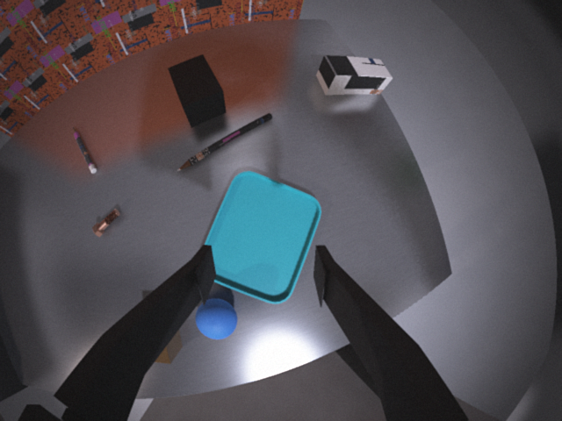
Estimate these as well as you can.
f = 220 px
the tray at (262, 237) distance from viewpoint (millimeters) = 234
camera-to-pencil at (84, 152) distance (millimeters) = 213
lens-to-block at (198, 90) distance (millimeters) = 210
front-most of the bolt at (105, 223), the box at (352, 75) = bolt
